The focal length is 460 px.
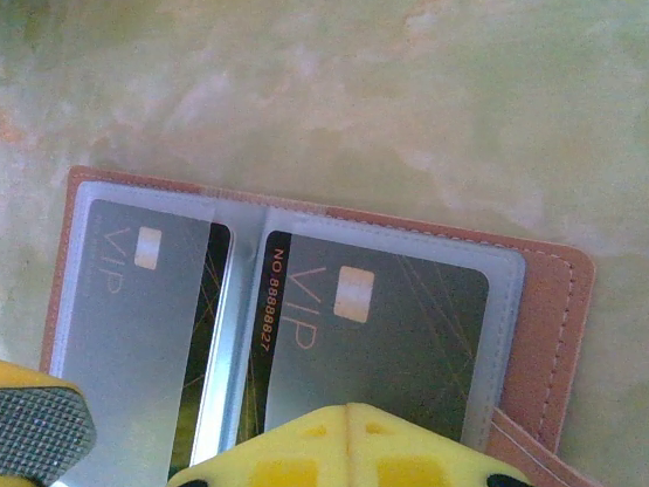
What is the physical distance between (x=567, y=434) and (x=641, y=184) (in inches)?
1.95

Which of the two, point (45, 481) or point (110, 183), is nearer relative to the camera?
point (45, 481)

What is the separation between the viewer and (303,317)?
0.347 ft

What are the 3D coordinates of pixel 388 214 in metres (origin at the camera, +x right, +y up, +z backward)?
(0.015, 0.007, -0.106)

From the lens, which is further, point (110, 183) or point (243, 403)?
point (110, 183)

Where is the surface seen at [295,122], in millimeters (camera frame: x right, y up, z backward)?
(-8, 32, -121)

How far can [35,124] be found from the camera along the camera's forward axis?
183mm

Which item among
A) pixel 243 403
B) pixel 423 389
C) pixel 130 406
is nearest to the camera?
pixel 423 389

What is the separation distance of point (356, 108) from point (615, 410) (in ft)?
0.279

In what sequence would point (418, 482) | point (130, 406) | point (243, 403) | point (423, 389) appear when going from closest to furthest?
point (418, 482)
point (423, 389)
point (243, 403)
point (130, 406)

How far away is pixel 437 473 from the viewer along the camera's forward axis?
0.224 feet

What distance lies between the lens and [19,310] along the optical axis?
0.592ft

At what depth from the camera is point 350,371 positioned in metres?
0.100

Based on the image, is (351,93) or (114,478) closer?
(351,93)

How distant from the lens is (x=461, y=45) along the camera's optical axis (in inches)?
3.96

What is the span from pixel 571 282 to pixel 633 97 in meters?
0.037

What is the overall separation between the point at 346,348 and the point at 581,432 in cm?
4.9

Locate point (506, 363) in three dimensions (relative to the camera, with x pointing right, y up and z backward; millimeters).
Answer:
(37, -24, -90)

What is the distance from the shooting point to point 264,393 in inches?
4.35

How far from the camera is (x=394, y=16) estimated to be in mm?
109

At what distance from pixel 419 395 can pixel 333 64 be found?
0.270 ft

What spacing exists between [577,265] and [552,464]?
0.039m

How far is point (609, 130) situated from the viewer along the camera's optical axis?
0.279 feet
